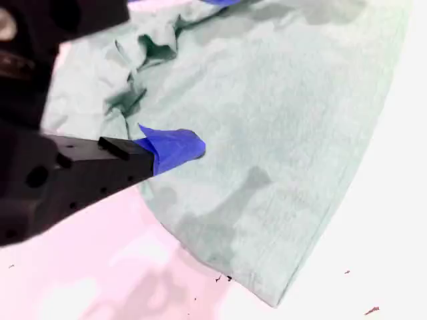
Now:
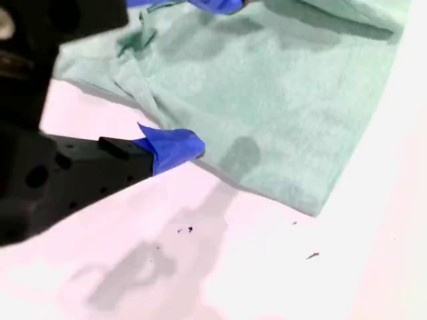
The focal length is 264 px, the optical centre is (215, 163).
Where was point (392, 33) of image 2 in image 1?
out of view
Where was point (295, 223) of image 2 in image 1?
[347, 272]
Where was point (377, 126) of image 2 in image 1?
out of view
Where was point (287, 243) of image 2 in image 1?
[341, 296]
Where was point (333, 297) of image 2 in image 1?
out of view
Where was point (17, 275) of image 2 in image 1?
out of view
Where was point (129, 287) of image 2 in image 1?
out of view
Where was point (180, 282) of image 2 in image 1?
out of view
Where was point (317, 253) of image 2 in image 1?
[377, 308]
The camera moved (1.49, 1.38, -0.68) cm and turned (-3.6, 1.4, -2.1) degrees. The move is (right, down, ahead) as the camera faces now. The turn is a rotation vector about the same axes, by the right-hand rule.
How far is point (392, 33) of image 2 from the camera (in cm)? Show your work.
Match in image 1: out of view, so can't triangulate
Depth ≈ 13.0 cm
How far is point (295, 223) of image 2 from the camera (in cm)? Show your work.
Match in image 1: (347, 272)
Lens distortion: small
Corrected for the turn = (347, 272) rotated by (3.6, -1.4, 2.1) degrees = (332, 256)
Disparity in x = 332 − 295 = 37 px
Pixels from centre = 332 − 215 = 117 px
Depth = (focal length × move right − pixels from centre × move ahead) / disparity = (264 × 1.49 − 117 × (-0.68)) / 37 = (393.36 − (-79.56)) / 37 = 472.92 / 37 = 12.8 cm
